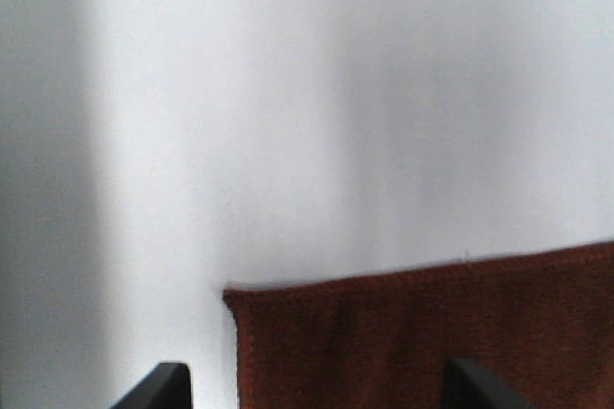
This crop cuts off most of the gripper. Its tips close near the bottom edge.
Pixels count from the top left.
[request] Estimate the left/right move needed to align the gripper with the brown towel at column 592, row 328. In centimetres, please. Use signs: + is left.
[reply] -8.3
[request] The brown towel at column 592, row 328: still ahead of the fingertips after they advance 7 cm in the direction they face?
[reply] No
